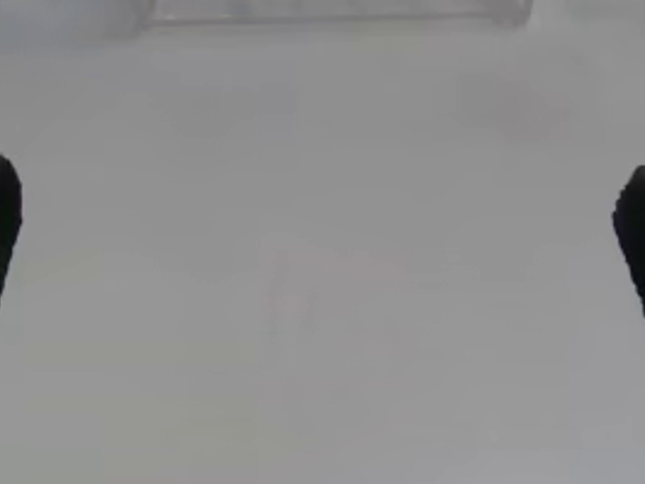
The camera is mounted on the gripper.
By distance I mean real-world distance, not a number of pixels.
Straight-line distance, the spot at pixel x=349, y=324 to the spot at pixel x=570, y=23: 0.279 m.
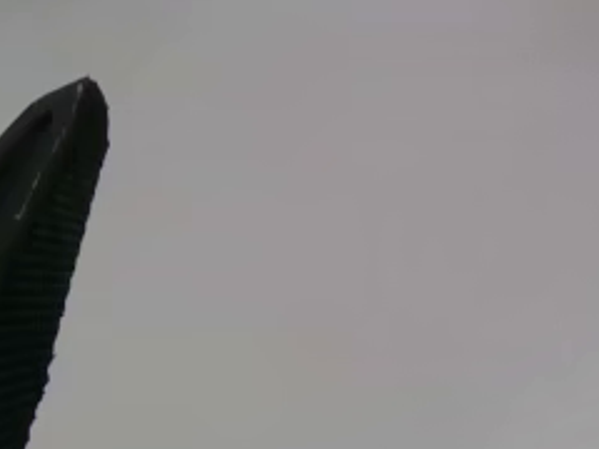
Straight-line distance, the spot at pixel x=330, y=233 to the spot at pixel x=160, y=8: 0.193 m.
